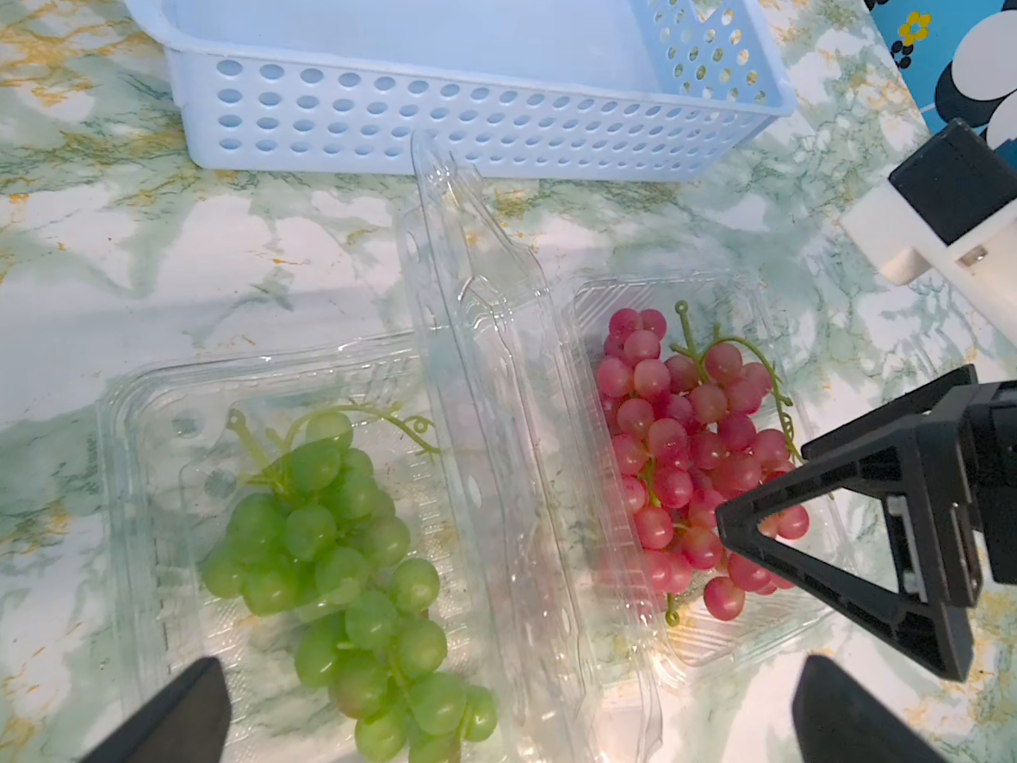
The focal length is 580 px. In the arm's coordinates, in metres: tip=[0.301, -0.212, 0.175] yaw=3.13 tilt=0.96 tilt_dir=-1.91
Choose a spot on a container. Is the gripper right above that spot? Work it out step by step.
Container: pixel (533, 15)
Where the gripper would land: (341, 657)
Offset right in the image: about 0.092 m
Offset up in the image: about 0.371 m
Image right, in the arm's axes = (cos(yaw), sin(yaw)) = (cos(3.13), sin(3.13)) = (-1.000, 0.012)
Image up, in the arm's axes = (-sin(yaw), cos(yaw)) = (-0.012, -1.000)
Move = offset right * image right + offset up * image up = 0.092 * (-1.000, 0.012) + 0.371 * (-0.012, -1.000) = (-0.096, -0.370) m
Goal = tip + move = (0.301, -0.212) + (-0.096, -0.370) = (0.205, -0.582) m
Length of the move = sqrt((-0.096)^2 + (-0.370)^2) = 0.382 m
Lined up (within 0.02 m)? 0.382 >= 0.02, so no
